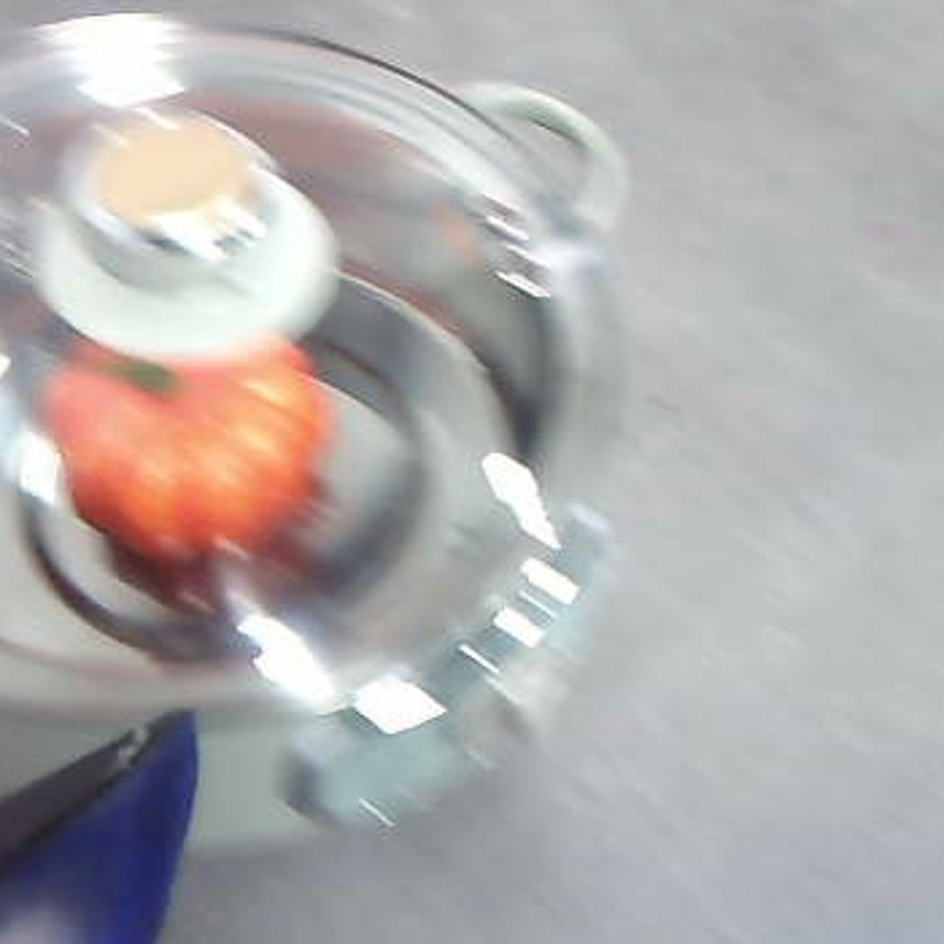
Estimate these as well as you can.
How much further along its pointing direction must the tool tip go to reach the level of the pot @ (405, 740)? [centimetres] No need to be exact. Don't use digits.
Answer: Nineteen centimetres
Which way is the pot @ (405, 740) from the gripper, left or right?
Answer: Left
